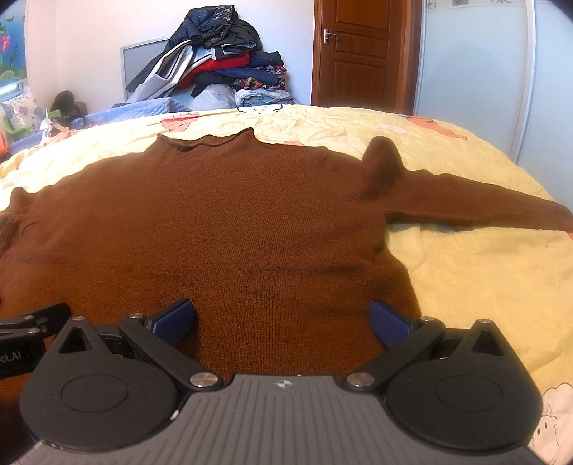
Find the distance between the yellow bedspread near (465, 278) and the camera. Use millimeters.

The depth is 159 mm.

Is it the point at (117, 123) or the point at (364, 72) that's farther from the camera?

The point at (364, 72) is farther.

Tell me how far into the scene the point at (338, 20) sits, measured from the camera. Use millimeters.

Approximately 1725 mm.

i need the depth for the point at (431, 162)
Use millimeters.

The point at (431, 162) sits about 326 mm away.

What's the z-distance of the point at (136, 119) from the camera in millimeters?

Roughly 584 mm.

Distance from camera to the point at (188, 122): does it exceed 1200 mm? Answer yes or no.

no

